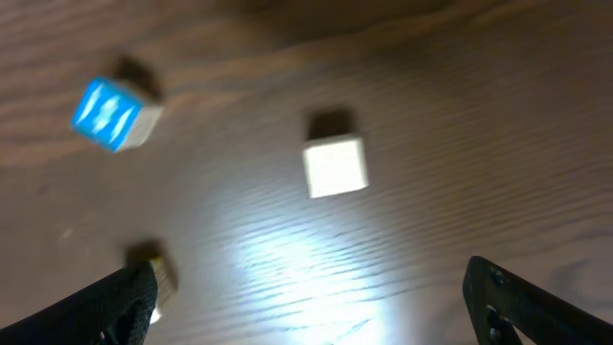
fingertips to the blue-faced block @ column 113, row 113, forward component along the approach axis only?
Something like 0.10 m.
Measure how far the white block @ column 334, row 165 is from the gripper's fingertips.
The fingertips are 0.09 m from the white block @ column 334, row 165.
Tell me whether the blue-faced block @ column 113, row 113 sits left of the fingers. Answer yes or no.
yes
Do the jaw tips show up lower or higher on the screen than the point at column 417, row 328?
In the image, the jaw tips appear higher than the point at column 417, row 328.
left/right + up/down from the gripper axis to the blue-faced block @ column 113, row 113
Aligning the claw with the blue-faced block @ column 113, row 113 in the end effector's frame takes 0.11 m to the left and 0.03 m up.
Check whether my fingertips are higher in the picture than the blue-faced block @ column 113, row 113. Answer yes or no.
No.
